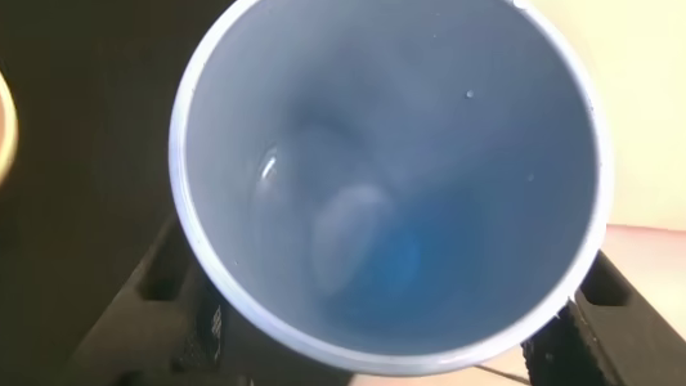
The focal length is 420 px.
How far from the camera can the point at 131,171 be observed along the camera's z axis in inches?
11.13

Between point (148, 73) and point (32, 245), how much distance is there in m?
0.131

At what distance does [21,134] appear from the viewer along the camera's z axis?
23.4 centimetres

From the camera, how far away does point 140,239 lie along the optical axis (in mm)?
289

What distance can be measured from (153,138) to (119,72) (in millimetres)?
48

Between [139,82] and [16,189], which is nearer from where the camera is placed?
[16,189]

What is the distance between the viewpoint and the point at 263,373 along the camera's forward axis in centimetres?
37.4

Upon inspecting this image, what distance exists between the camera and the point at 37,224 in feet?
0.799

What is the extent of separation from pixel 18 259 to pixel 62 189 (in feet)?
0.151

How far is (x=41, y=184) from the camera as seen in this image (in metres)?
0.243

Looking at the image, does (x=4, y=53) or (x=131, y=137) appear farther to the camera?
(x=131, y=137)

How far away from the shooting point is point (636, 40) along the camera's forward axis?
478mm

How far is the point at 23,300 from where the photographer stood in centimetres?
24.0

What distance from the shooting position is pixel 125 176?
11.00 inches

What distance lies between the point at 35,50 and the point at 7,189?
0.269 feet

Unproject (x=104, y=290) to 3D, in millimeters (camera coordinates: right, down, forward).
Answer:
(-158, 65, 273)

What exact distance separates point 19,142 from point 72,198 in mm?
43

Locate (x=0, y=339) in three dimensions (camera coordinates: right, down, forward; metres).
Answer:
(-0.196, 0.084, 0.233)

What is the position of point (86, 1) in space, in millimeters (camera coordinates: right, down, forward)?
(-160, -119, 255)

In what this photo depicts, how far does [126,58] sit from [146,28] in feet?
0.085

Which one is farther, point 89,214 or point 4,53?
point 89,214
